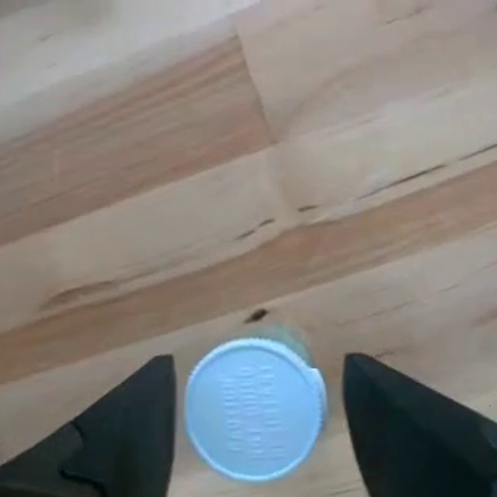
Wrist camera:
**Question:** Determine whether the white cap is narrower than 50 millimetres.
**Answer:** Yes

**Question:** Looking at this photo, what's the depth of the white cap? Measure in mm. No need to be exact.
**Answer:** 99

